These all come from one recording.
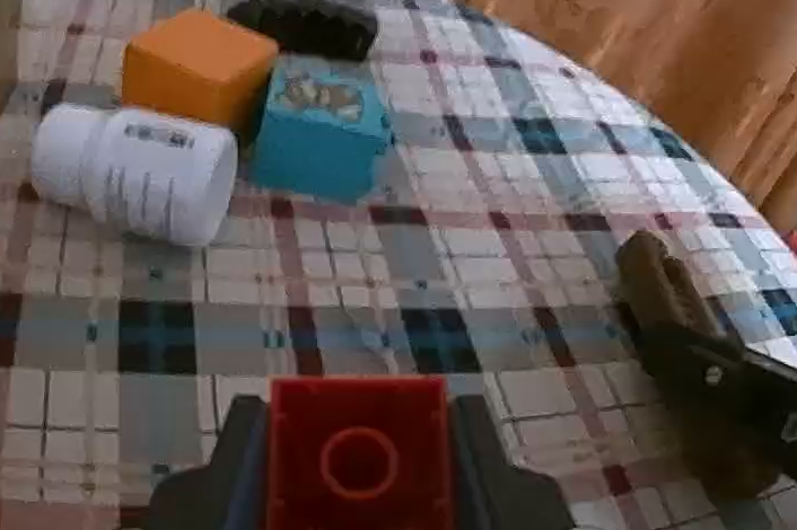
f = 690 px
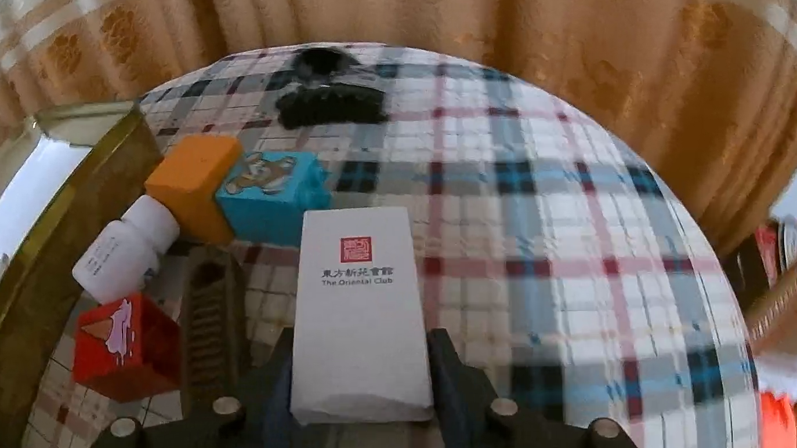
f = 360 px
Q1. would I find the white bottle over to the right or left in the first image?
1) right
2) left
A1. 2)

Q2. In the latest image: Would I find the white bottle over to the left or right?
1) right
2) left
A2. 2)

